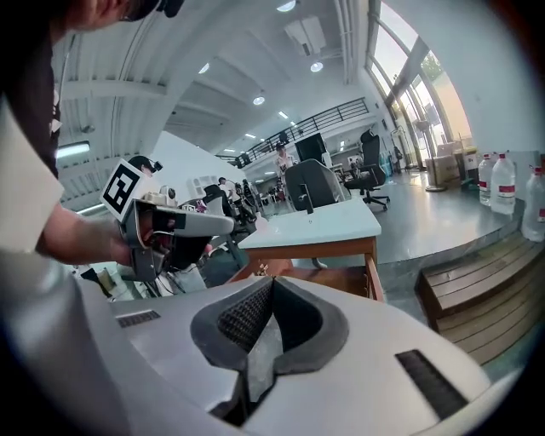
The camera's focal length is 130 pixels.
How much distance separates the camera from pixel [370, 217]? about 43.4 centimetres
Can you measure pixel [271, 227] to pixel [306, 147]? about 139.5 centimetres
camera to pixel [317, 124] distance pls about 491.7 centimetres
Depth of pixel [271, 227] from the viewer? about 74.7 centimetres
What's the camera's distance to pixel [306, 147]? about 159.4 centimetres
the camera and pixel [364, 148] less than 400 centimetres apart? yes
